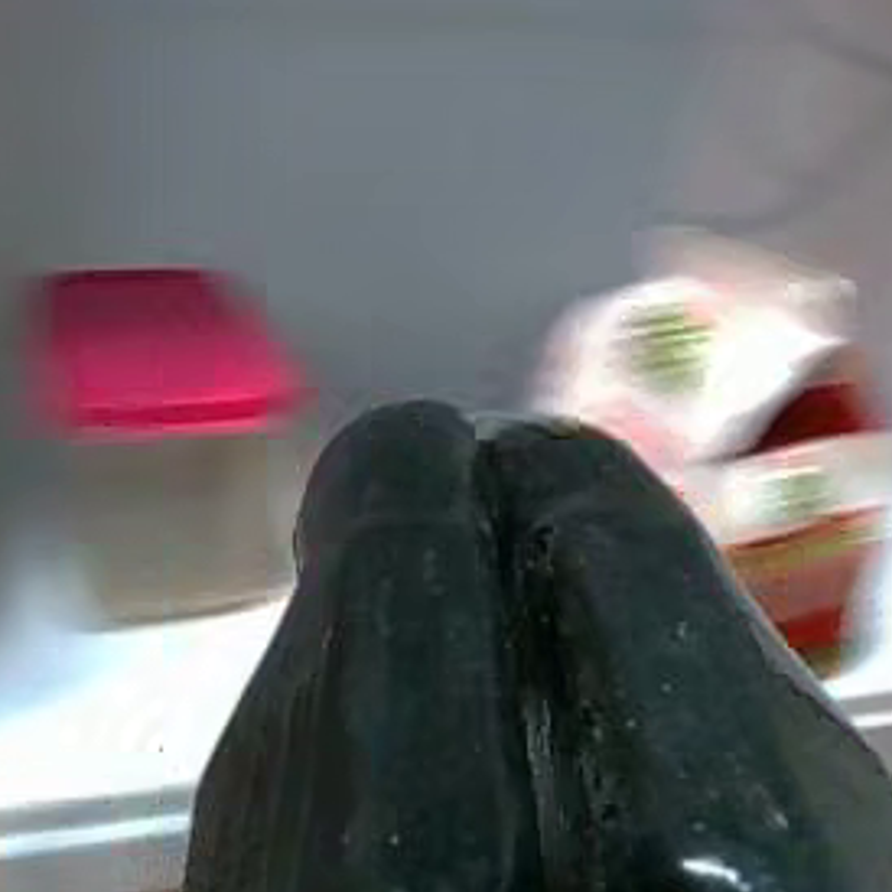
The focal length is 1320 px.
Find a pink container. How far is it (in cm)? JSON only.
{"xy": [170, 395], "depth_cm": 32.3}
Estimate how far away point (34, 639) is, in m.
0.335
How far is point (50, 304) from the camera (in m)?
0.360
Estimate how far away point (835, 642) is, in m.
0.350
